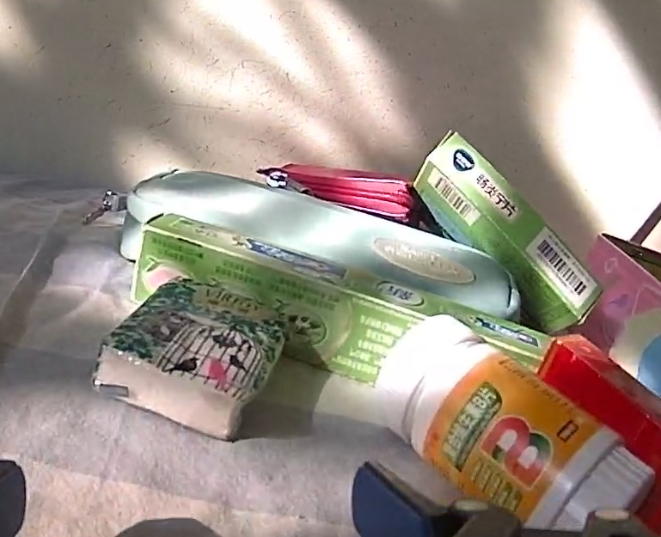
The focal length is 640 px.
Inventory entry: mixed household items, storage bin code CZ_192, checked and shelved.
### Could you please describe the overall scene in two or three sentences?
A group of small household items is gathered on a pale surface beside a light wall, with patches of sunlight and shadow across them. They include a pale zippered case, green cartons, a small patterned packet, a red item with folds, and a white bottle with an orange label. Dark parts of what is probably the gripper show along the bottom edge.

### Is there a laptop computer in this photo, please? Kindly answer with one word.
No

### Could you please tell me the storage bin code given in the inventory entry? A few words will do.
Bin code CZ_192

### please estimate depth for the red wallet at column 340, row 187
Report lengths in inches. Answer in JSON.
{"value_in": 15.1}

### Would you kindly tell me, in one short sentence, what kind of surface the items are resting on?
They are resting on a pale, whitish-grey surface that looks like cloth or paper.

